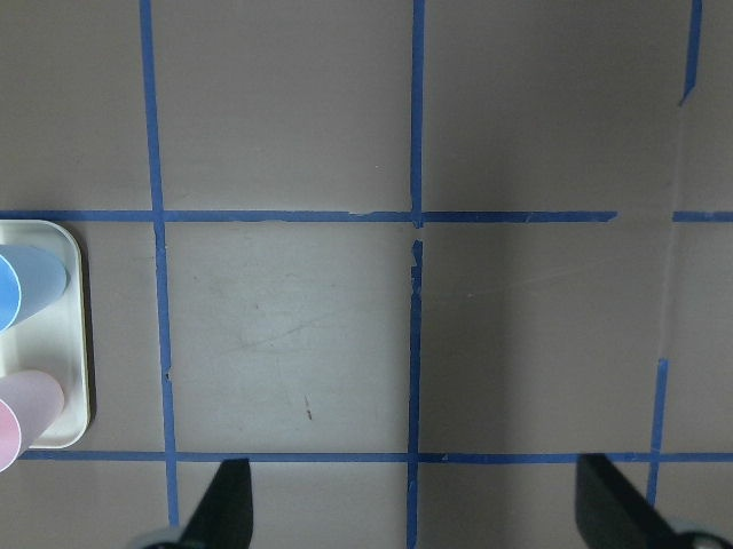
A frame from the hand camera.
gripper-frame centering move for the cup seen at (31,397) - Left 312 millimeters, down 83 millimeters
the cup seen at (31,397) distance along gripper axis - 295 millimeters
